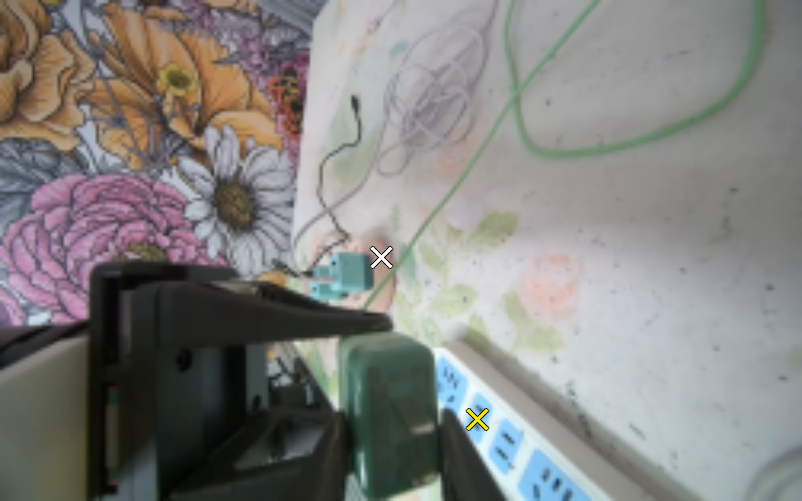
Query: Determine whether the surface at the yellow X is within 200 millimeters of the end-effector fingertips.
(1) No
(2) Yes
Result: (2)
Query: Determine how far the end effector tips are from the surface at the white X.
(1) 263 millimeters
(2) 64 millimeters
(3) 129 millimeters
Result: (1)
